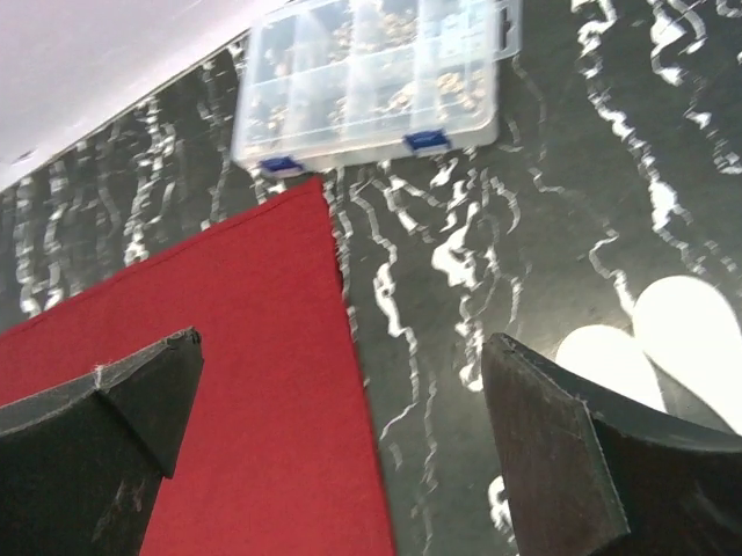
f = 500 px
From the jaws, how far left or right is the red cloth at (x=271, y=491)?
Left by 5.8 cm.
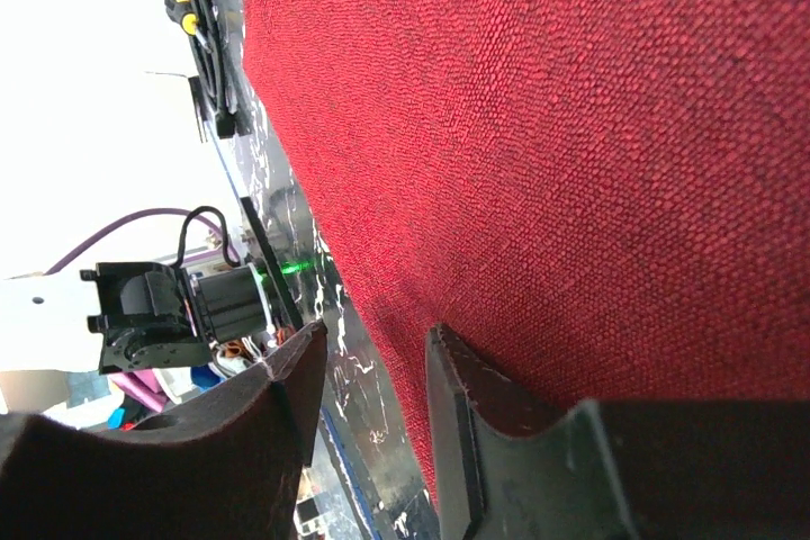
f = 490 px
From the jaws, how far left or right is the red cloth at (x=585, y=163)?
Right by 3.8 cm.
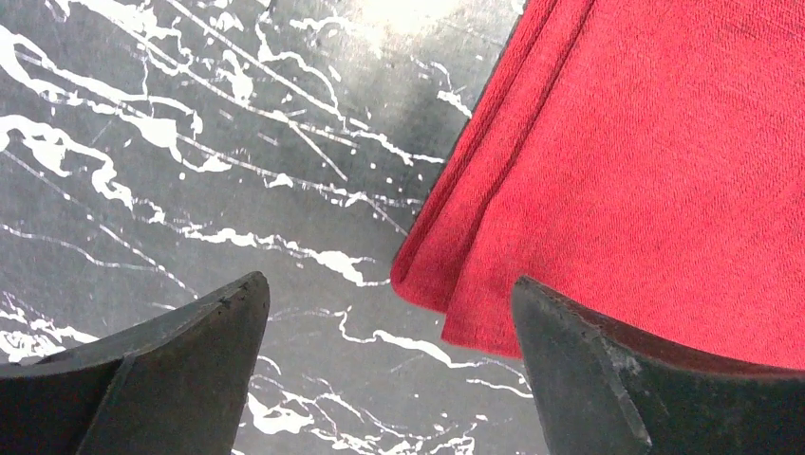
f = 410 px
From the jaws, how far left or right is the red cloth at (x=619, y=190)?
Right by 10.5 cm.
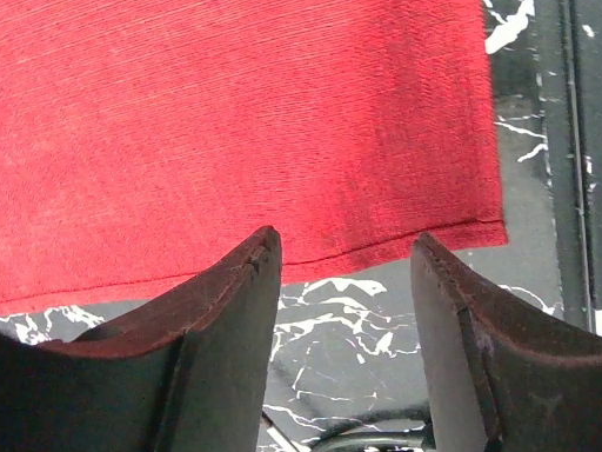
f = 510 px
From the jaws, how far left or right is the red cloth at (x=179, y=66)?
Left by 5.8 cm.
